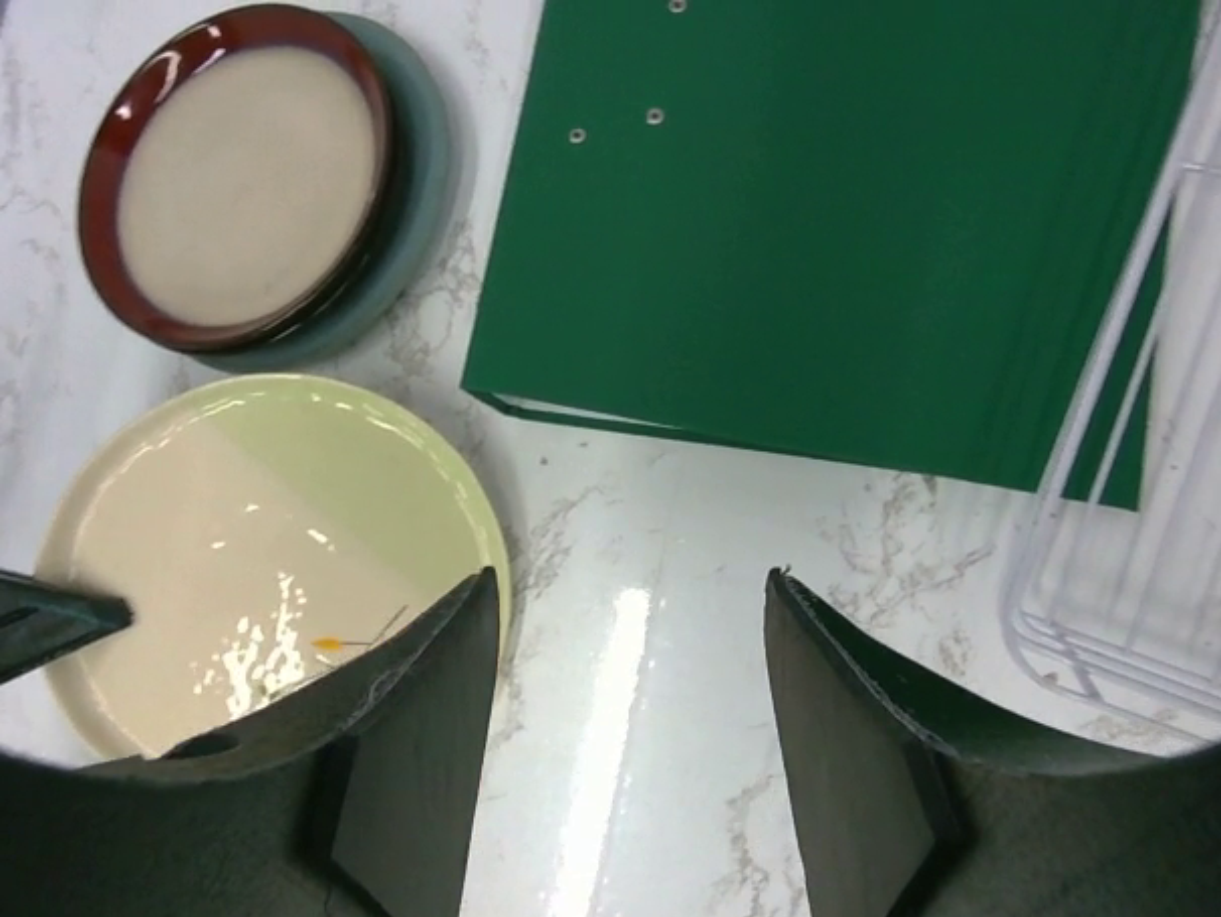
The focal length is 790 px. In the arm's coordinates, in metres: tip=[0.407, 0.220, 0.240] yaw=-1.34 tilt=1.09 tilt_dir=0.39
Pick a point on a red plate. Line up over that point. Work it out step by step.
Red plate: at (244, 170)
Going straight down, the gripper lands at: (783, 622)
Offset right in the image ≈ -0.287 m
Offset up in the image ≈ 0.257 m
Image right, in the arm's axes = (cos(yaw), sin(yaw)) = (cos(-1.34), sin(-1.34)) = (0.229, -0.973)
Image up, in the arm's axes = (-sin(yaw), cos(yaw)) = (0.973, 0.229)
Move = offset right × image right + offset up × image up = -0.287 × (0.229, -0.973) + 0.257 × (0.973, 0.229) = (0.184, 0.338) m
New position = tip + move = (0.407, 0.220) + (0.184, 0.338) = (0.591, 0.558) m
Distance to move = √(0.184² + 0.338²) = 0.385 m
Already lined up (within 0.02 m)? 0.385 ≥ 0.02, so no
